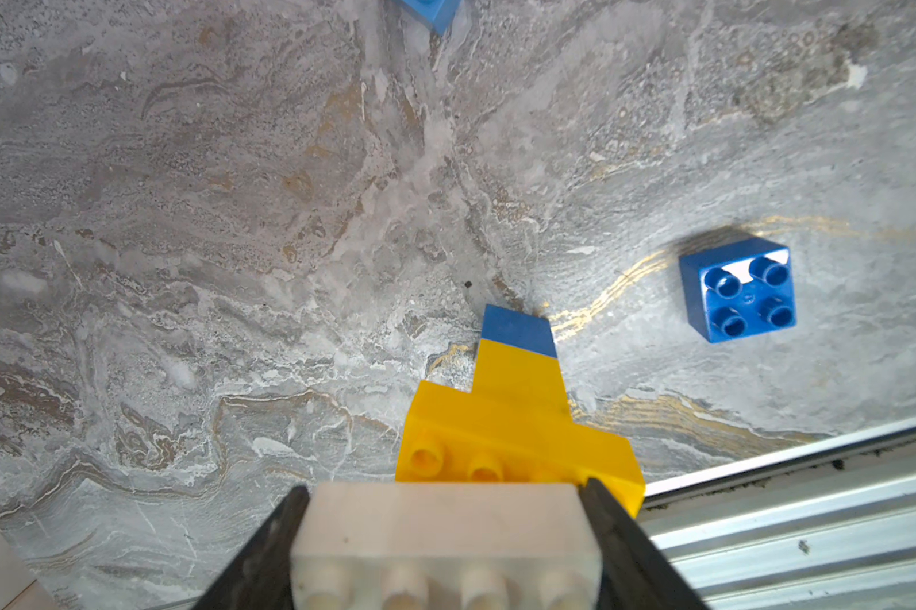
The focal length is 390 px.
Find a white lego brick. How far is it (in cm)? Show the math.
Location: (399, 549)
Edge pixels: (291, 549), (599, 549)
Span in pixels = 599 − 291 = 308 px
True span ≈ 5.5 cm
Depth = focal length × true span / span in pixels = 390 × 5.5 / 308 = 7.0 cm
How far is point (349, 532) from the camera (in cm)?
7.0
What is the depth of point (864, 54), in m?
0.14
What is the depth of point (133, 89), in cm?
19.3
